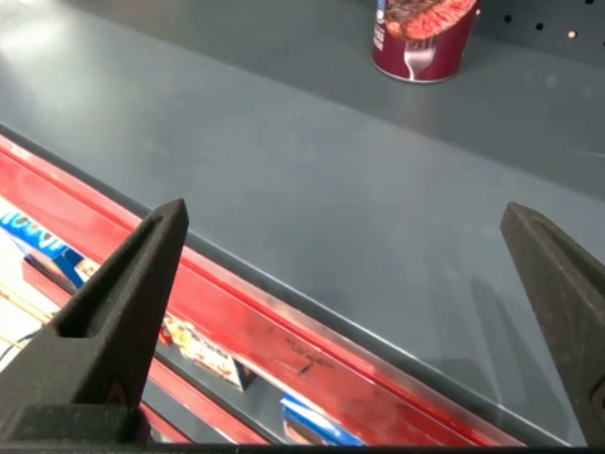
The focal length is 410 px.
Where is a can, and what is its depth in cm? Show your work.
Pixel: (422, 29)
Endpoints: (373, 41), (466, 41)
Apparent size = 466 - 373 = 93 px
Physical size ≈ 7.0 cm
Distance = focal length · physical size / apparent size = 410 · 7.0 / 93 = 30.9 cm
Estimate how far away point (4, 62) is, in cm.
33.4
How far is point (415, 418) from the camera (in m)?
0.16
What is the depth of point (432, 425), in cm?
15.9
